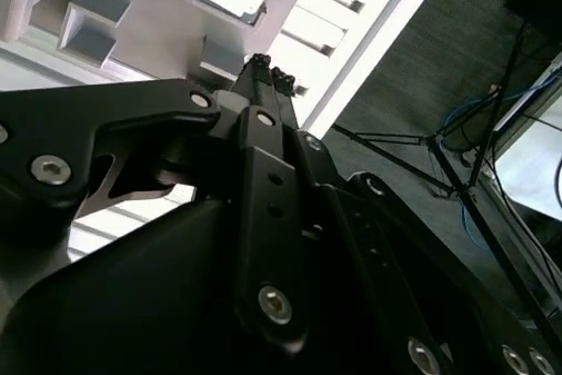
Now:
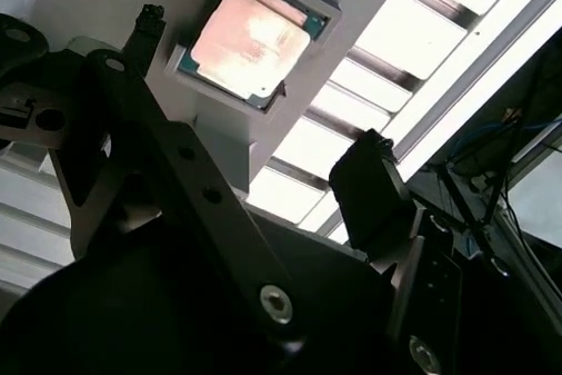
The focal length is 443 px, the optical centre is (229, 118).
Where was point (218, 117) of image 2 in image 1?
[221, 35]
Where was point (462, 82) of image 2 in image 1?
[391, 4]
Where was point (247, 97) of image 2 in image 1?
[240, 15]
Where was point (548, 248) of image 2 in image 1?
[540, 218]
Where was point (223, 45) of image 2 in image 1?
out of view
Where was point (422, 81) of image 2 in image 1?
[363, 4]
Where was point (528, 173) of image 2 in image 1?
[512, 143]
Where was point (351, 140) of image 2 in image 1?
[317, 53]
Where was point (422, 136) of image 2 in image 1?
[368, 47]
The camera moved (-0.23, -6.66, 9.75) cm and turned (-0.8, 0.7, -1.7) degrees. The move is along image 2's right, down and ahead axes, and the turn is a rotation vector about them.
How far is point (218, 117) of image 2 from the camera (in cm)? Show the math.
Same point in image 1: (221, 35)
Lens distortion: small
Corrected for the turn = (221, 35) rotated by (0.8, -0.7, 1.7) degrees = (218, 28)
Disparity in y = 28 - 117 = -89 px
Pixels from centre = 28 - 118 = -90 px
Depth = (focal length * move down - pixels from centre * move ahead) / disparity = (443 * (-6.66) - (-90) * 9.75) / (-89) = (-2950.38 - (-877.5)) / (-89) = -2072.88 / (-89) = 23.3 cm
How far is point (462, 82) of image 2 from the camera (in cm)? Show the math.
Same point in image 1: (391, 4)
Lens distortion: small
Corrected for the turn = (391, 4) rotated by (0.8, -0.7, 1.7) degrees = (389, 3)
Disparity in y = 3 - 82 = -79 px
Pixels from centre = 3 - 118 = -115 px
Depth = (focal length * move down - pixels from centre * move ahead) / disparity = (443 * (-6.66) - (-115) * 9.75) / (-79) = (-2950.38 - (-1121.25)) / (-79) = -1829.13 / (-79) = 23.2 cm
